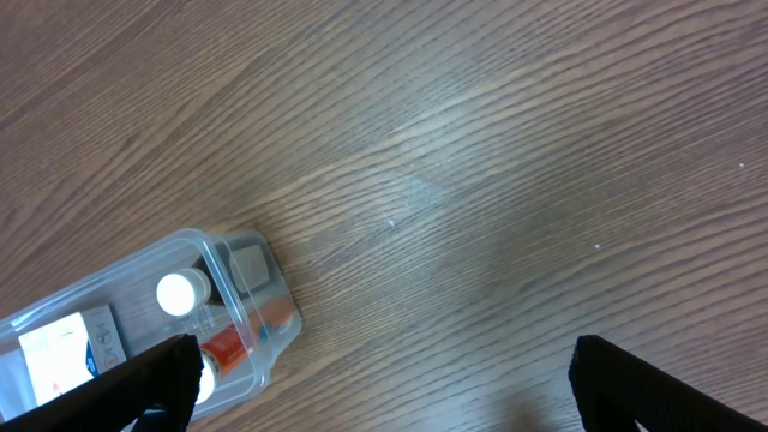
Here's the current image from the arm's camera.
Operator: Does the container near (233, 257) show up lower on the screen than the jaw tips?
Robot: no
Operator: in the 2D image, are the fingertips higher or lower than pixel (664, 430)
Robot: higher
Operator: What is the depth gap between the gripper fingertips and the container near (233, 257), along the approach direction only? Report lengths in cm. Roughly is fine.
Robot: ~19 centimeters
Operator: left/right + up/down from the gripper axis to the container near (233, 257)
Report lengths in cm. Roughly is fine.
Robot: left: 12 centimeters and down: 9 centimeters
